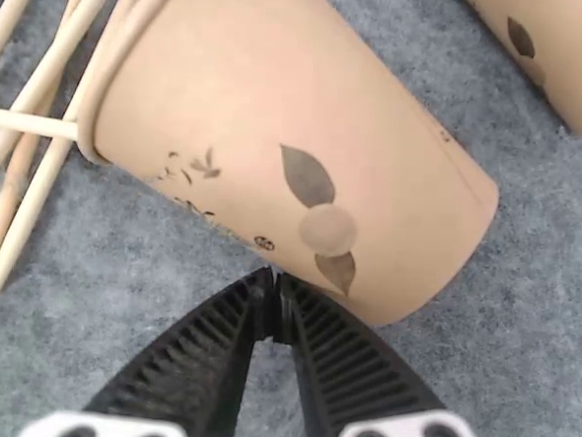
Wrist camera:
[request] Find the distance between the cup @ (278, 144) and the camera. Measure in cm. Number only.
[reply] 10.3
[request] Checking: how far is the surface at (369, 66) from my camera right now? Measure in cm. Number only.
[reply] 10.5
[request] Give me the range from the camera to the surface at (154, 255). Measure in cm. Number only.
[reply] 14.6
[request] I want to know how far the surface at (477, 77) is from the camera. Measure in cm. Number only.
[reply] 17.0
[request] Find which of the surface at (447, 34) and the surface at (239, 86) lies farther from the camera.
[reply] surface at (447, 34)
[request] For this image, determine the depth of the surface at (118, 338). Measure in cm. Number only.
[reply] 14.1
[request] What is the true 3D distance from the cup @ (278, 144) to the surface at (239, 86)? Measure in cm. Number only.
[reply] 1.5
